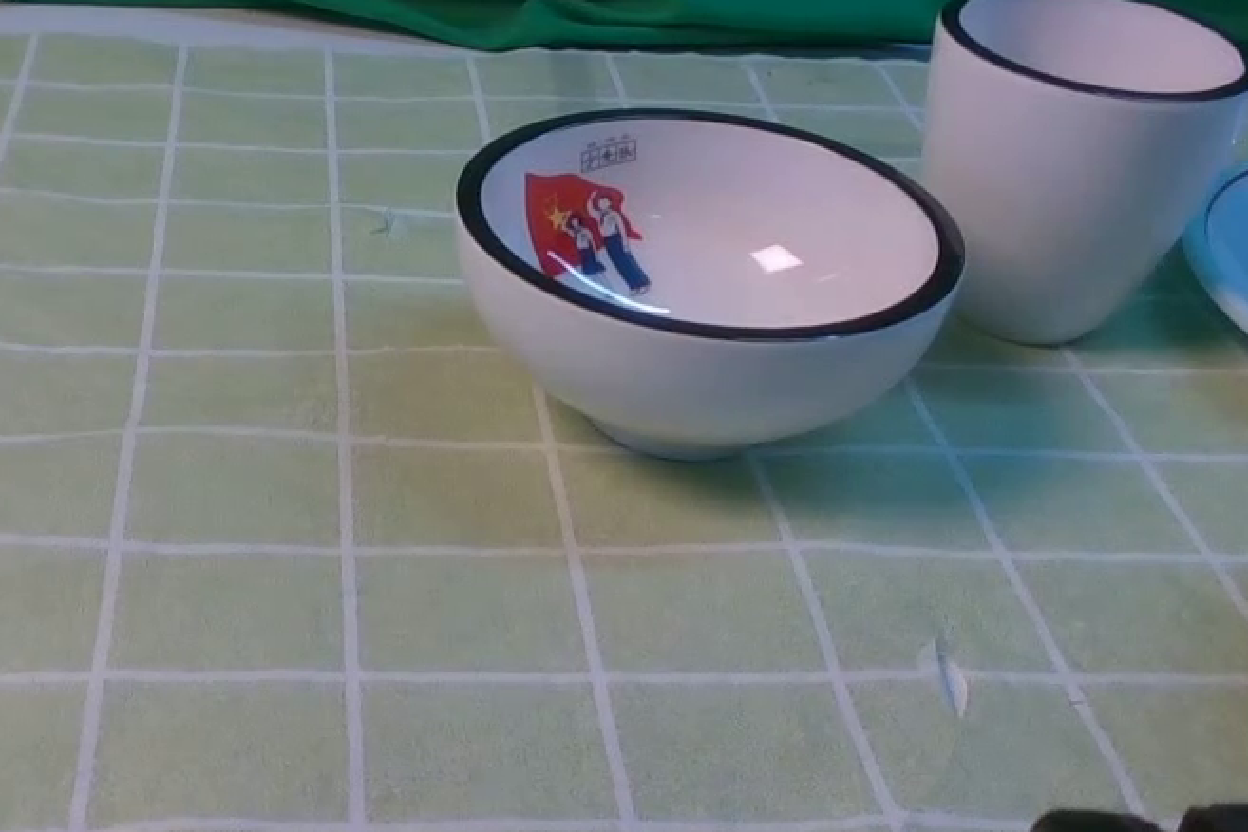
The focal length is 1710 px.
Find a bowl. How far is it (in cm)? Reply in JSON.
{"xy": [707, 264], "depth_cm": 42.7}
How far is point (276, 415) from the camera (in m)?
0.391
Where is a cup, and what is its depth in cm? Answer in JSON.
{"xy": [1087, 97], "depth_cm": 39.0}
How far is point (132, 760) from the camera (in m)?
0.299
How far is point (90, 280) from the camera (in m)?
0.435
